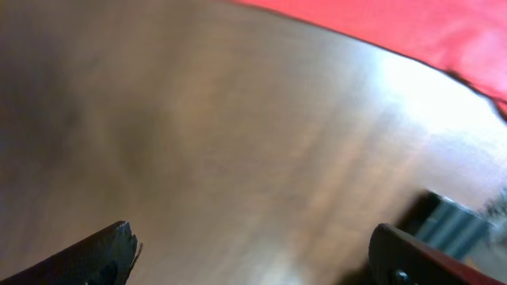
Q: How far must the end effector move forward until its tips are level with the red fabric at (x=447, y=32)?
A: Around 14.4 cm to go.
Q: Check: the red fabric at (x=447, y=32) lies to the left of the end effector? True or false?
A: false
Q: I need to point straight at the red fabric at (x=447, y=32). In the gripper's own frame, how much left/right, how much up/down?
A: Move the gripper 15.2 cm to the right and 6.6 cm up.
